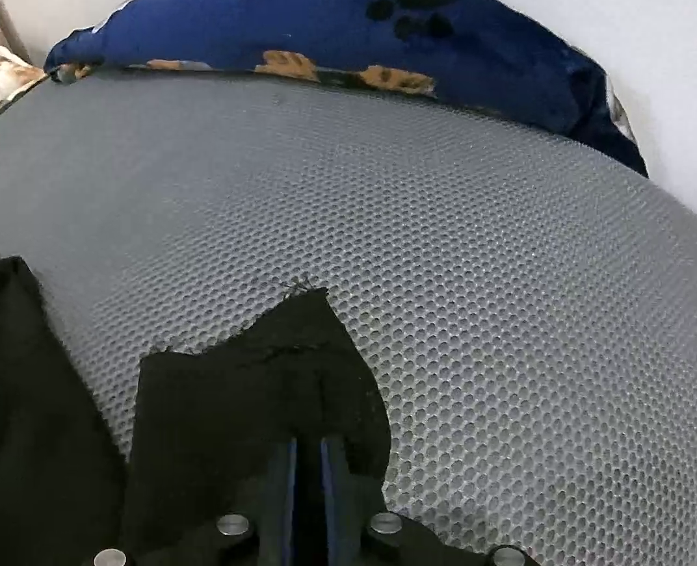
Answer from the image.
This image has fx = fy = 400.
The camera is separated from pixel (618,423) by 14.1 cm.
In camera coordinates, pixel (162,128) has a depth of 31.2 cm.
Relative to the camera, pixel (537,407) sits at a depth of 14.9 cm.
